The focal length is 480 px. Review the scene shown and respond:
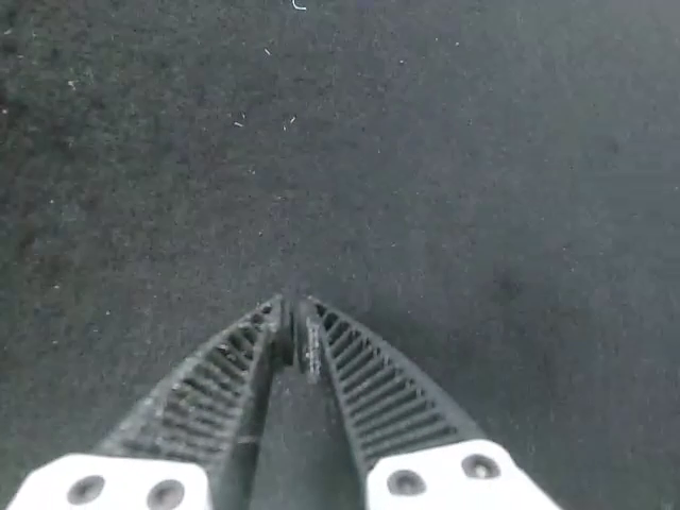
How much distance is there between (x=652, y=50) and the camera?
27.1cm

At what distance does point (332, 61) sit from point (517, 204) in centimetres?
10.7

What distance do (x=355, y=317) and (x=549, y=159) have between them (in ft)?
0.404

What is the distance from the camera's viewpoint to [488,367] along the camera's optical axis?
184mm

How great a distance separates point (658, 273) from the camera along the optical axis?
21.4 cm

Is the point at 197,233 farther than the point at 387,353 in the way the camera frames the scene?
Yes

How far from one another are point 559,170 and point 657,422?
4.43 inches

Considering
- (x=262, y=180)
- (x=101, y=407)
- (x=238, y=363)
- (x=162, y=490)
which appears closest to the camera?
(x=162, y=490)

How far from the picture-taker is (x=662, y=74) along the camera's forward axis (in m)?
0.264

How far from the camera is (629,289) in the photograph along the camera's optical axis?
0.683 ft

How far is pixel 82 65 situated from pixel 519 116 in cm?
19.6

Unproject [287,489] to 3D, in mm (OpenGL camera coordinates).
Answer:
(-15, -78, -157)

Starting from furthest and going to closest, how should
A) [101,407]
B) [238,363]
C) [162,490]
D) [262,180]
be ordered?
[262,180] → [101,407] → [238,363] → [162,490]

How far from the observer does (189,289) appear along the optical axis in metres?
0.172

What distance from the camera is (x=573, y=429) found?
7.12 inches

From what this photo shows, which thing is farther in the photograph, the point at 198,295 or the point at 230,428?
the point at 198,295

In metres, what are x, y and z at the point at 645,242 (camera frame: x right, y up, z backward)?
(0.141, 0.002, -0.219)

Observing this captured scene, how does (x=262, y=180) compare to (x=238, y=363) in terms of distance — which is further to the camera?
(x=262, y=180)

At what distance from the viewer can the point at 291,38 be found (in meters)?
0.226

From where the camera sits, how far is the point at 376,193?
202 millimetres

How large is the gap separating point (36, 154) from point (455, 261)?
165 millimetres

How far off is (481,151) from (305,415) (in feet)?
0.457

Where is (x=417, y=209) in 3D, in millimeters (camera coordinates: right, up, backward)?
(35, 16, -203)
